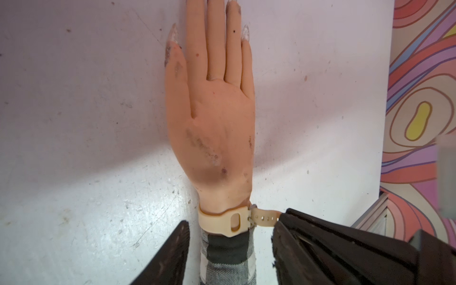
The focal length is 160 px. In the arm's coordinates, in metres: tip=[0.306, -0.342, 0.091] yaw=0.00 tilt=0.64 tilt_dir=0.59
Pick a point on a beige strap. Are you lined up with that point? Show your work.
Beige strap: pixel (254, 216)
Spot straight below the gripper: (199, 199)
Offset right in the image: about 0.047 m
Offset up in the image: about -0.022 m
Image right, in the arm's axes = (cos(yaw), sin(yaw)) = (cos(0.00), sin(0.00)) = (1.000, 0.000)
Image up, in the arm's axes = (-sin(yaw), cos(yaw)) = (0.000, 1.000)
Move = offset right * image right + offset up * image up = 0.047 * (1.000, 0.000) + (-0.022) * (0.000, 1.000) = (0.047, -0.022) m
Goal = tip + move = (0.306, -0.342) + (0.047, -0.022) = (0.353, -0.364) m
Length of the move = sqrt(0.047^2 + (-0.022)^2) = 0.052 m
Lined up (within 0.02 m)? 0.052 >= 0.02, so no
